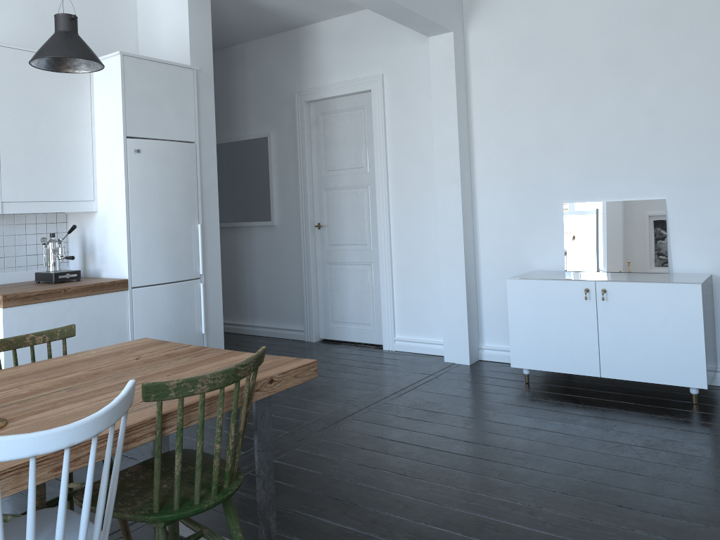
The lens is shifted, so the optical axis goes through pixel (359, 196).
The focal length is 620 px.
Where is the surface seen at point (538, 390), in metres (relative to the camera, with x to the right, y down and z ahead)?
(1.19, 1.30, 4.14)

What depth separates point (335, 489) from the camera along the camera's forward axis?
9.18ft

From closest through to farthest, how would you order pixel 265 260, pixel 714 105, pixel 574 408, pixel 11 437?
pixel 11 437
pixel 574 408
pixel 714 105
pixel 265 260

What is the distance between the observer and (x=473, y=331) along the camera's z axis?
16.3 feet

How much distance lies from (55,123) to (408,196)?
9.25 ft

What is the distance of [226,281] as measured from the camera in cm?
676

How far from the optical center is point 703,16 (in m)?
4.11

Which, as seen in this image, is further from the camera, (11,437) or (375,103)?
(375,103)

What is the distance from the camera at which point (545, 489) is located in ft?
8.85

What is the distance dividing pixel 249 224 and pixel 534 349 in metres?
3.38

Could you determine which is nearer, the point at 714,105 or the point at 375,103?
the point at 714,105

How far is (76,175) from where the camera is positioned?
13.5ft

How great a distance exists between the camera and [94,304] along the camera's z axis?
3.84 m

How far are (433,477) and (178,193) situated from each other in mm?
2574

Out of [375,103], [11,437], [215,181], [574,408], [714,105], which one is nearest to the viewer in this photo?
[11,437]

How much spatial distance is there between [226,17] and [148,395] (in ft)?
15.5

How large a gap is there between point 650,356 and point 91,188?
12.4ft

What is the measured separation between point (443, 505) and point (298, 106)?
4250 mm

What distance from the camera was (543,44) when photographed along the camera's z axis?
4.73 metres

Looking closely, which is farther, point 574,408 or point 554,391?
point 554,391

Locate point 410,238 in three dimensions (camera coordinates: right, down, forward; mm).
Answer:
(445, 365, 5410)

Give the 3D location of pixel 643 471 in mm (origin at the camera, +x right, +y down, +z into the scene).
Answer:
(1295, 1260, 2834)

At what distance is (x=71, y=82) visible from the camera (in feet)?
13.5
